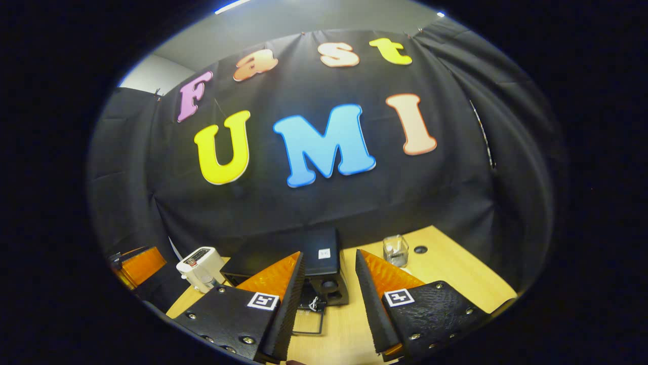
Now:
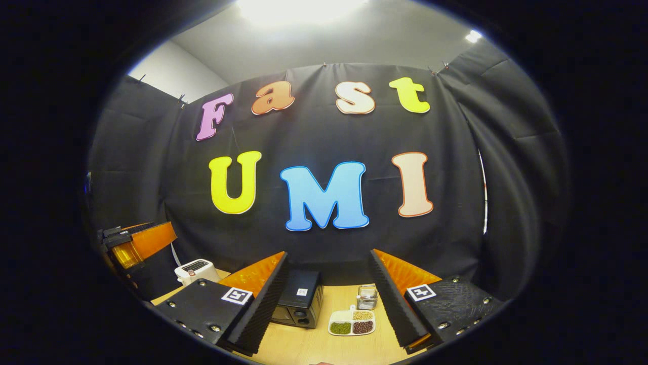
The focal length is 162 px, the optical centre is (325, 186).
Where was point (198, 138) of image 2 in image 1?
[180, 119]
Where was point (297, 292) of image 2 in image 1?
[319, 255]
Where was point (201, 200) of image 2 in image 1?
[190, 179]
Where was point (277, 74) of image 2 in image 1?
[256, 47]
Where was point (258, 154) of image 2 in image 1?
[246, 113]
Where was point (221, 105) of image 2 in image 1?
[201, 83]
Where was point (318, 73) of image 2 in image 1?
[298, 40]
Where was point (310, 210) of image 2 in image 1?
[311, 159]
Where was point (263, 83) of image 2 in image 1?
[242, 56]
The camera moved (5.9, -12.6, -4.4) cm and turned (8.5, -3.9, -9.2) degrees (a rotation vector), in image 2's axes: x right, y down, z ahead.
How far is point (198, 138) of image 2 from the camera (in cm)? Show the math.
In image 1: (180, 119)
Lens distortion: too large to triangulate
Estimated depth ≈ 65.6 cm
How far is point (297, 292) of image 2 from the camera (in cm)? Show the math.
In image 1: (319, 255)
Lens distortion: too large to triangulate
Estimated depth ≈ 38.4 cm
